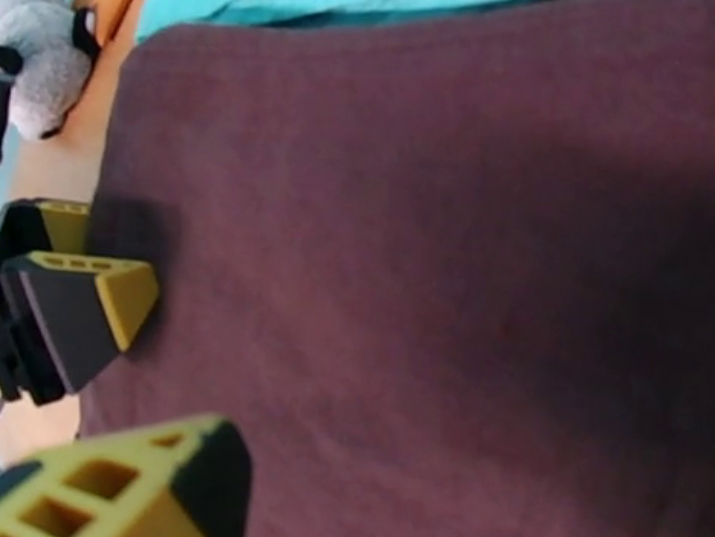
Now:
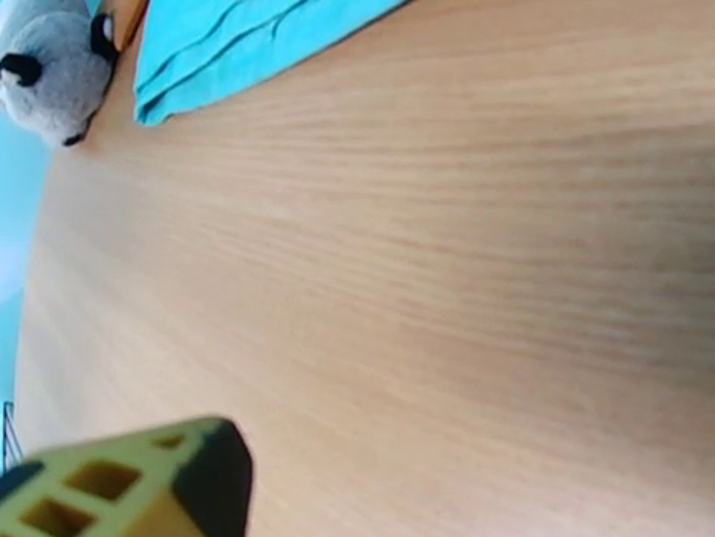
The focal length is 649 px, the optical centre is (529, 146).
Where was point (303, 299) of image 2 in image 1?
hidden
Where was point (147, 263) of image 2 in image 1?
hidden
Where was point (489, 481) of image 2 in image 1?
hidden
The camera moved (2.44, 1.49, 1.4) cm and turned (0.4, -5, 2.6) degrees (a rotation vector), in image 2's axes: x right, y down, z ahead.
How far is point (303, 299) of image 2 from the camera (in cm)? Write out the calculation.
Same point in image 1: hidden, so can't triangulate
Depth by eye ≈ 21.4 cm
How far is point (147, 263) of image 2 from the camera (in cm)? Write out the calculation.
Same point in image 1: hidden, so can't triangulate
Depth by eye ≈ 30.5 cm
